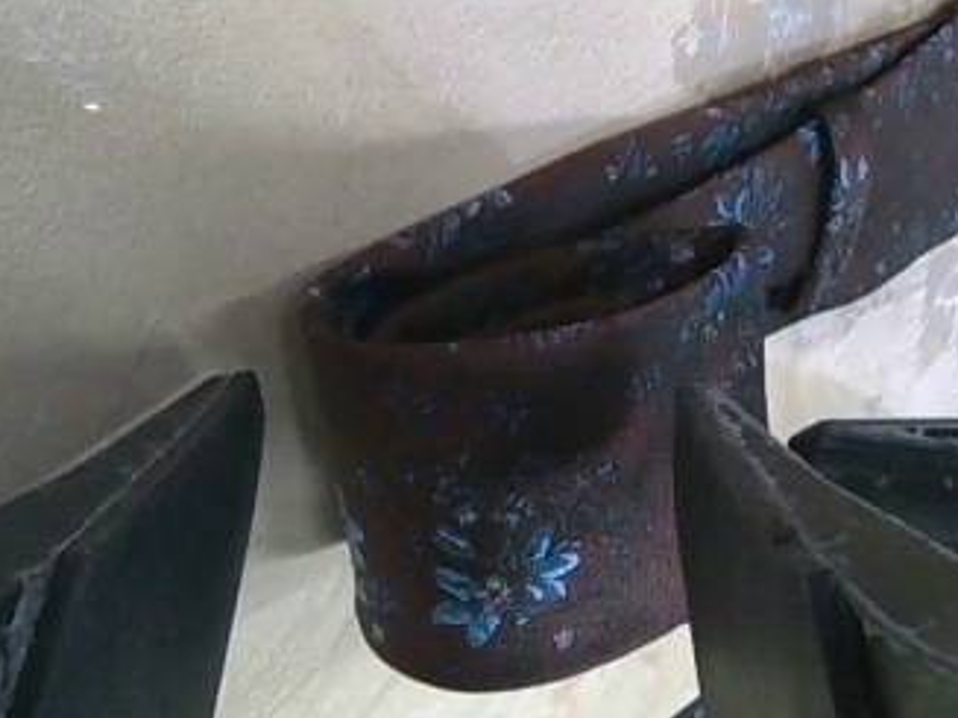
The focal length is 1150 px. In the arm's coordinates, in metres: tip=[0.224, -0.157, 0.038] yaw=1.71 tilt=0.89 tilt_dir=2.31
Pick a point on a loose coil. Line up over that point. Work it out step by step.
Loose coil: at (522, 511)
Where the gripper would land: (462, 400)
Error right in the image ≈ 0.001 m
Error up in the image ≈ -0.013 m
Image right, in the arm's axes = (cos(yaw), sin(yaw)) = (cos(1.71), sin(1.71)) = (-0.139, 0.990)
Image up, in the arm's axes = (-sin(yaw), cos(yaw)) = (-0.990, -0.139)
Move = error right * image right + error up * image up = 0.001 * (-0.139, 0.990) + (-0.013) * (-0.990, -0.139) = (0.013, 0.003) m
New position = tip + move = (0.224, -0.157) + (0.013, 0.003) = (0.237, -0.154) m
Length of the move = sqrt(0.013^2 + 0.003^2) = 0.013 m
Already lined up (within 0.02 m)? 0.013 < 0.02, so yes
